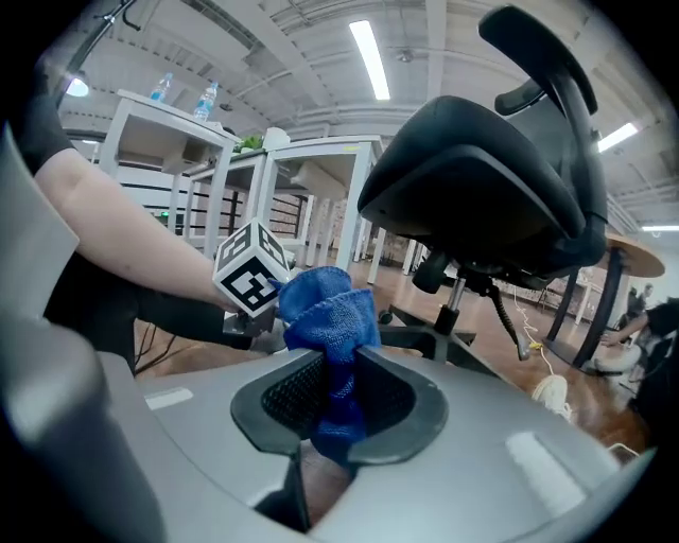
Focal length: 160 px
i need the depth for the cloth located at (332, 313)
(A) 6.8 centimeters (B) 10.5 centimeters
(B) 10.5 centimeters
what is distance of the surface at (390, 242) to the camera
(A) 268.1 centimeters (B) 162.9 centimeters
(A) 268.1 centimeters
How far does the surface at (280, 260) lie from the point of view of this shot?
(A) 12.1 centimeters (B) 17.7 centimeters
(B) 17.7 centimeters
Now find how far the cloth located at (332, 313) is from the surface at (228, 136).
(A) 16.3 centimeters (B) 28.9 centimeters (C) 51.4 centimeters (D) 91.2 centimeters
(D) 91.2 centimeters
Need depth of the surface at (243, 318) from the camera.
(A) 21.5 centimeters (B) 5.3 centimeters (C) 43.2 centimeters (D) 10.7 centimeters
(A) 21.5 centimeters
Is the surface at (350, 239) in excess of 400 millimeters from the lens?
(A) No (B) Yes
(B) Yes
